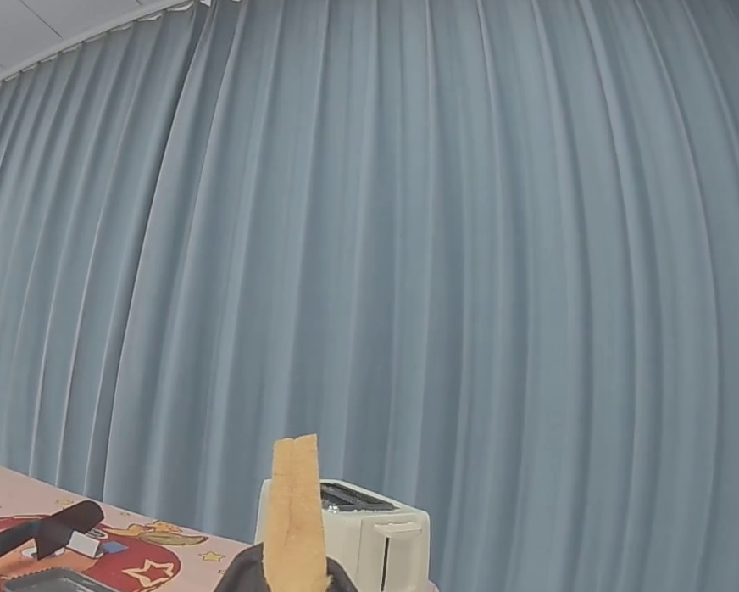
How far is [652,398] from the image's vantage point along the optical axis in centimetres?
106.9

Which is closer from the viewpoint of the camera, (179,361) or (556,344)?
(556,344)

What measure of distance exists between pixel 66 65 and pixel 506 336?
2.582 metres

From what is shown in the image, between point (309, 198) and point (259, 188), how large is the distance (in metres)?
0.197

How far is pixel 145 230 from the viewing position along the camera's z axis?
149.0 cm

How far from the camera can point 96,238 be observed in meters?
1.495

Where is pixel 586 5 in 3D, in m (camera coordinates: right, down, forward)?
(0.820, -1.050, 1.400)

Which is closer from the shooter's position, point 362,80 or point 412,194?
point 412,194

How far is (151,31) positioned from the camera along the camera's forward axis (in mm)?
1837

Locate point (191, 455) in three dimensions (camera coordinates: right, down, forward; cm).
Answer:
(-55.6, 50.7, 126.8)

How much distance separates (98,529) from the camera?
0.594m

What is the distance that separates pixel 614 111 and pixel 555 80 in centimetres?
21.2

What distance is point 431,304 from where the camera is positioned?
4.003 feet

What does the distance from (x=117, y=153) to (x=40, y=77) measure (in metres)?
1.169

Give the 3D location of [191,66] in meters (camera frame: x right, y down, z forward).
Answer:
(-0.724, -0.994, 1.662)

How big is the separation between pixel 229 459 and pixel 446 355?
0.703 meters

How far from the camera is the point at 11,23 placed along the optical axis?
5.651 feet

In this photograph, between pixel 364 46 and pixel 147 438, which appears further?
pixel 364 46

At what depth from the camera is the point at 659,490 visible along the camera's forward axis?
1.004 m

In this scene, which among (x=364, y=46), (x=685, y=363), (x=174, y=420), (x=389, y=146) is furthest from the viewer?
(x=364, y=46)

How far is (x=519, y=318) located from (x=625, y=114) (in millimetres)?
754

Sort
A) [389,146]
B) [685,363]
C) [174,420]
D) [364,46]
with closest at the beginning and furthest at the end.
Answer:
[685,363] < [174,420] < [389,146] < [364,46]

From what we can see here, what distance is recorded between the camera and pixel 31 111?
1.915m
